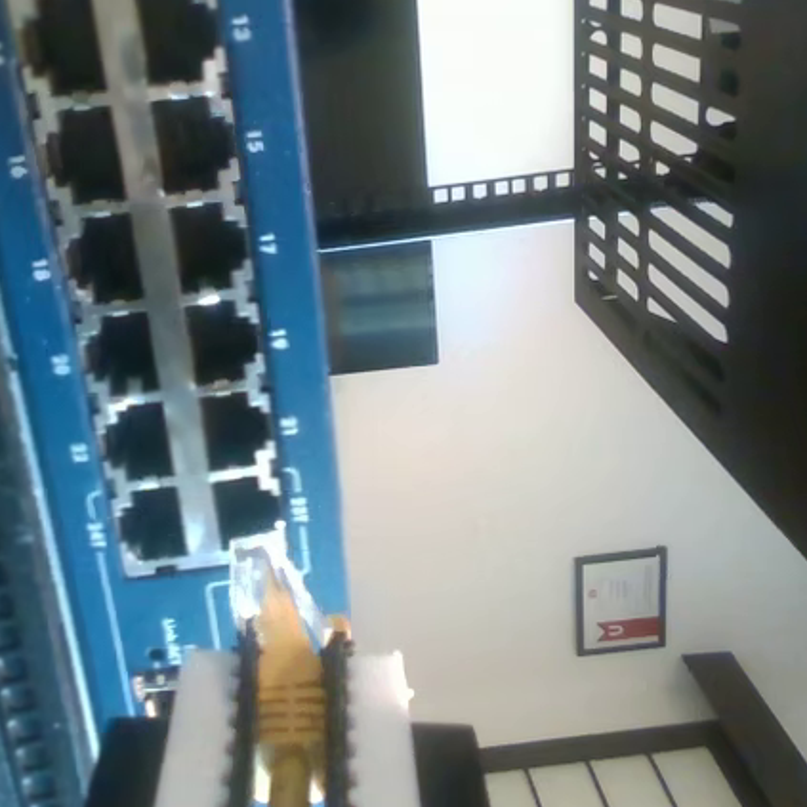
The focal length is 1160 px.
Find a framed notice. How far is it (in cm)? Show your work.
Position in the image: (619, 588)
Edge pixels: (577, 602), (665, 600)
Size in the image = √((665 − 577)² + (602 − 600)²) = 88 px
Physical size ≈ 31.0 cm
Distance from the camera = focal length × physical size / size in the image = 1160 × 31.0 / 88 = 408.6 cm
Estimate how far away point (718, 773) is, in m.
3.82
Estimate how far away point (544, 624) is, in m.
3.86
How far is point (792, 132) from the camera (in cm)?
34.4
